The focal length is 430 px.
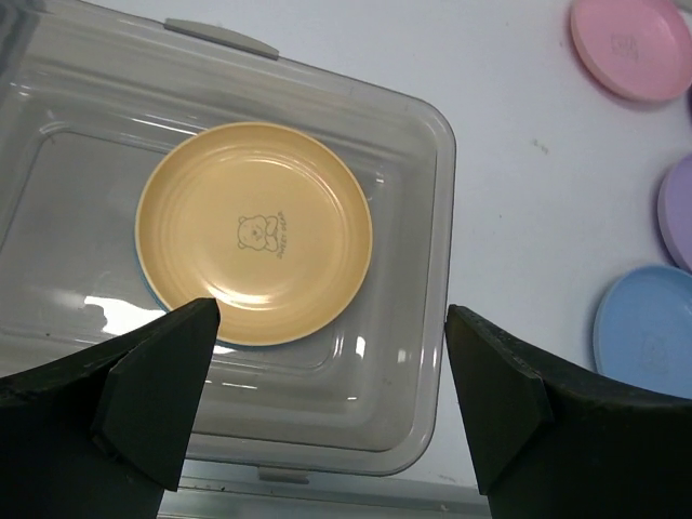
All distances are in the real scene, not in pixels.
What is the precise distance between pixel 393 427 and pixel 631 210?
0.420 meters

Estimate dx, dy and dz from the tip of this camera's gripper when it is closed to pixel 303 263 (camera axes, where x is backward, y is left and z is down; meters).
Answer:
(-0.230, 0.032, -0.017)

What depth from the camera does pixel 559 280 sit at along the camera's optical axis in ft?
1.543

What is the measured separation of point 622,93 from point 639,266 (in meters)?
0.237

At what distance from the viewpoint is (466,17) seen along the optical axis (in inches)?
20.72

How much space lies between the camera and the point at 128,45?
349 millimetres

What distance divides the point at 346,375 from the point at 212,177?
214 millimetres

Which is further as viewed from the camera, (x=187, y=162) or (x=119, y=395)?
(x=187, y=162)

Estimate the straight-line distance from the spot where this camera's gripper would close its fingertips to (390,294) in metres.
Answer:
0.271

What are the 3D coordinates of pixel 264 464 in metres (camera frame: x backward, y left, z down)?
(-0.271, 0.053, 0.129)

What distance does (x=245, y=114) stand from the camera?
42.0cm

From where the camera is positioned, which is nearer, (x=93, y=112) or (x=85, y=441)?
(x=85, y=441)

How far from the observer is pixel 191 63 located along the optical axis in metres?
0.358

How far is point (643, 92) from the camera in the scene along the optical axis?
1.832 feet

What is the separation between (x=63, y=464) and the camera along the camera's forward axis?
0.231ft

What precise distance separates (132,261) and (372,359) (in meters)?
0.231

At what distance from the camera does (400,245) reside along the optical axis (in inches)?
16.82

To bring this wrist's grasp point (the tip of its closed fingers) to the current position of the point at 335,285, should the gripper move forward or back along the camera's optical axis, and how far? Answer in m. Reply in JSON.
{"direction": "forward", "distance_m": 0.225}

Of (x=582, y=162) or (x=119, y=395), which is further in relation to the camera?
(x=582, y=162)

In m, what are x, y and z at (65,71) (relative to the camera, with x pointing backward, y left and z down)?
(-0.387, 0.259, -0.177)

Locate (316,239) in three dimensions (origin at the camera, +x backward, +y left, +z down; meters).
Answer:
(-0.387, 0.027, -0.022)

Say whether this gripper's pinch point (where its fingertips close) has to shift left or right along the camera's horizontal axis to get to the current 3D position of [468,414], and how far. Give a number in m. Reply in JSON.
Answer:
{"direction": "right", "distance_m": 0.041}

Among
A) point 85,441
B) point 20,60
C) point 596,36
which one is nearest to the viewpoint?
point 85,441

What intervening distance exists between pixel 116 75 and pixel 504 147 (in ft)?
1.362

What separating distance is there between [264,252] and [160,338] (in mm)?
271

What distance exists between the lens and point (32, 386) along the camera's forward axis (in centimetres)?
7.2

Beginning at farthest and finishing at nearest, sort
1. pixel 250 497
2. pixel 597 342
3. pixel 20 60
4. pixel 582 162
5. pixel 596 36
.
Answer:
pixel 596 36
pixel 582 162
pixel 597 342
pixel 20 60
pixel 250 497
